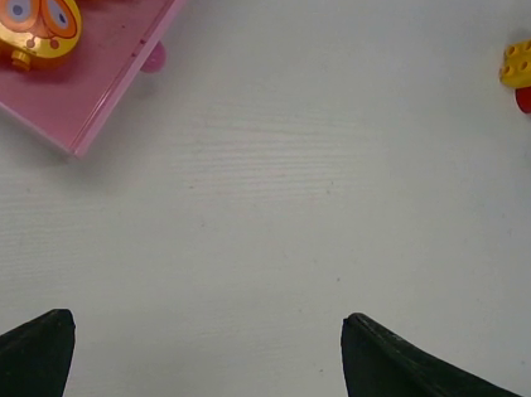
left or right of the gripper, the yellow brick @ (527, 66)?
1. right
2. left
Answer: 1.
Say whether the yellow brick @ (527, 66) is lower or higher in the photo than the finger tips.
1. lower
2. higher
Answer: 2.
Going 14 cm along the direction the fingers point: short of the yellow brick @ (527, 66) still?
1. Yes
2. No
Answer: 1.
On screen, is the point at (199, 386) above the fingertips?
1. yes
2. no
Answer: 2.
